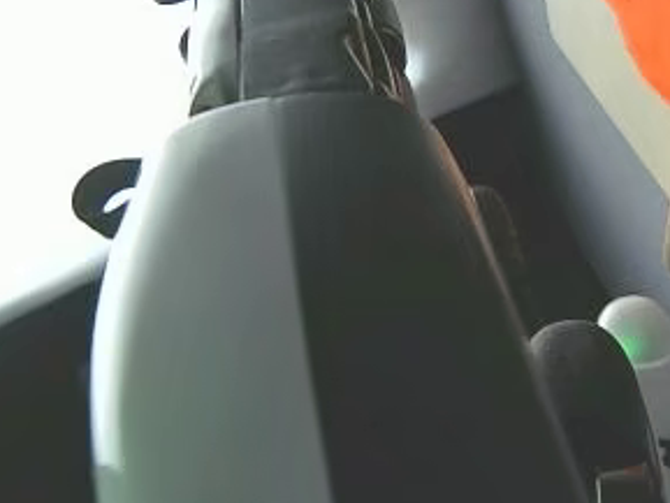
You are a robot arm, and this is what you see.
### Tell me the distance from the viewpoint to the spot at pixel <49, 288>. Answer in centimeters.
Roughly 67.7cm.

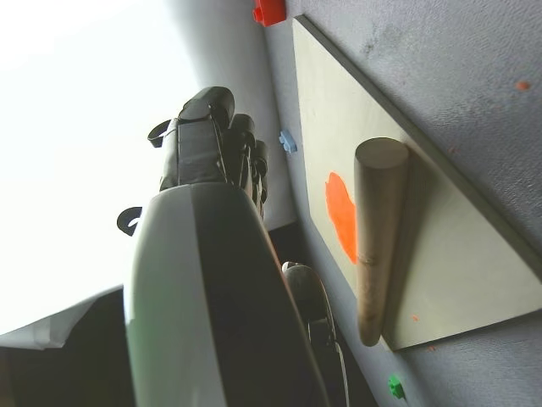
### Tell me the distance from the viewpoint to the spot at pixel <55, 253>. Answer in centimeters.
Roughly 47.0cm.

